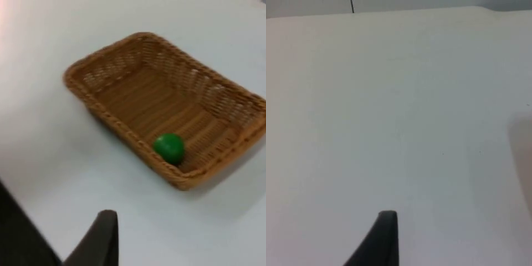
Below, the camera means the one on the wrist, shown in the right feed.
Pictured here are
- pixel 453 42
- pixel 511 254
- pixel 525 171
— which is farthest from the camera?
pixel 453 42

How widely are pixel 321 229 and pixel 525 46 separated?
50.1cm

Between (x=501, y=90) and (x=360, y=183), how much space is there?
0.951 ft

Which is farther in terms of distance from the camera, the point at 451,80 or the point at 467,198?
the point at 451,80

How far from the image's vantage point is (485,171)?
18.45 inches

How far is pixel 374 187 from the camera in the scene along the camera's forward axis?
1.512 ft

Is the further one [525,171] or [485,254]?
[525,171]

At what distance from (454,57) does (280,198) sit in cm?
39.8

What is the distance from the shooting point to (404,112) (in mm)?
553

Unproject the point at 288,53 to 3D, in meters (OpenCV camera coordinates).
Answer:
(-0.216, -0.157, 0.680)

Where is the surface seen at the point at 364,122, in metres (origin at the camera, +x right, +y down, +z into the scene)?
(-0.055, -0.016, 0.542)

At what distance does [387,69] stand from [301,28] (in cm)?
23.9

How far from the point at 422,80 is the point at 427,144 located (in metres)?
0.149

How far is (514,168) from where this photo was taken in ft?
1.542

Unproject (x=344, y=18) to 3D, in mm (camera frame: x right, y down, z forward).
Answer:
(-119, -249, 757)

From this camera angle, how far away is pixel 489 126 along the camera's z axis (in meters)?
0.525

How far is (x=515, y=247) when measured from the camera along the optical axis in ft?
1.301

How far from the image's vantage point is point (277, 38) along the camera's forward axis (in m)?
0.716

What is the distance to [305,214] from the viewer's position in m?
0.439

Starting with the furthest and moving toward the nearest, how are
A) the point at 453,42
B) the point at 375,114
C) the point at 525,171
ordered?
the point at 453,42
the point at 375,114
the point at 525,171

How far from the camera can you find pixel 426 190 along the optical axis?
1.488ft

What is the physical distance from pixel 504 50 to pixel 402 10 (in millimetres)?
255

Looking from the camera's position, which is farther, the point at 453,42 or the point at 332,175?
the point at 453,42
